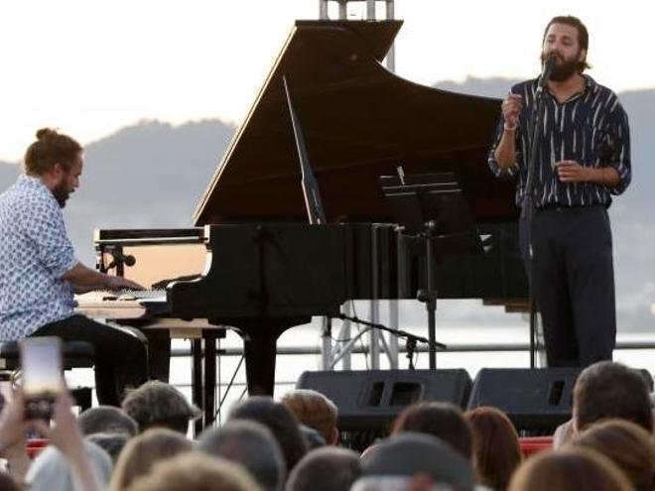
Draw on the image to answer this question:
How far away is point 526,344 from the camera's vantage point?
1048 inches

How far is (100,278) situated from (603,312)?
9.25 feet

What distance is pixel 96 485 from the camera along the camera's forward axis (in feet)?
24.2

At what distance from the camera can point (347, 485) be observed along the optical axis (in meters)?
7.79

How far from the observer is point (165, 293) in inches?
776

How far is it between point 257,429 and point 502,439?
290cm

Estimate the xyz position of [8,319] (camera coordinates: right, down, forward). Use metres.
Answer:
(-1.42, 0.33, 18.74)

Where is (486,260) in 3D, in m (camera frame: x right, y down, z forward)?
(0.74, 0.07, 19.72)

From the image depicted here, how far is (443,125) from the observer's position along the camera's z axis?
21.1m

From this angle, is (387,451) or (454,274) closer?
(387,451)

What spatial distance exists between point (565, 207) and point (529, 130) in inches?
16.4

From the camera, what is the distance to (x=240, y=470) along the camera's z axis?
6106 mm

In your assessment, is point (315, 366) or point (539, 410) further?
point (315, 366)

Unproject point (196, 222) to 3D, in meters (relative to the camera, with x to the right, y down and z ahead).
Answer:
(-0.68, -0.12, 21.92)

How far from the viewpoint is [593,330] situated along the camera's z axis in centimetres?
1684

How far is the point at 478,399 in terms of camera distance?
15.7m

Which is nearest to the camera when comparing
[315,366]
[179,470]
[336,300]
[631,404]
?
[179,470]

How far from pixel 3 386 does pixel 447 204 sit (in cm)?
791

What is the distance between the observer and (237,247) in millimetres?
19251

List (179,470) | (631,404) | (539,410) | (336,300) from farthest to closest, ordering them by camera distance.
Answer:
1. (336,300)
2. (539,410)
3. (631,404)
4. (179,470)

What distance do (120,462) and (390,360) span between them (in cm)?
1651

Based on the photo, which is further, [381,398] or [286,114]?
[286,114]

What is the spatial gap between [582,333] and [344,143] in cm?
475
